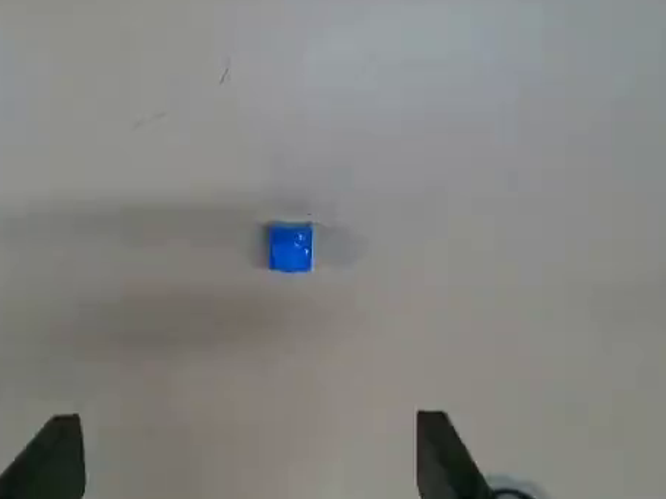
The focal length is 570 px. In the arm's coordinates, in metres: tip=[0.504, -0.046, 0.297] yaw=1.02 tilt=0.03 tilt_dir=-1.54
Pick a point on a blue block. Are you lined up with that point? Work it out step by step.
Blue block: pixel (289, 237)
Spot straight below the gripper: (284, 245)
Error right in the image ≈ 0.003 m
Error up in the image ≈ 0.004 m
Image right, in the arm's axes = (cos(yaw), sin(yaw)) = (cos(1.02), sin(1.02)) = (0.523, 0.852)
Image up, in the arm's axes = (-sin(yaw), cos(yaw)) = (-0.852, 0.523)
Move = error right · image right + error up · image up = 0.003 · (0.523, 0.852) + 0.004 · (-0.852, 0.523) = (-0.002, 0.005) m
Goal = tip + move = (0.504, -0.046) + (-0.002, 0.005) = (0.502, -0.041) m
Distance to move = √((-0.002)² + 0.005²) = 0.005 m
Lined up (within 0.02 m)? 0.005 < 0.02, so yes
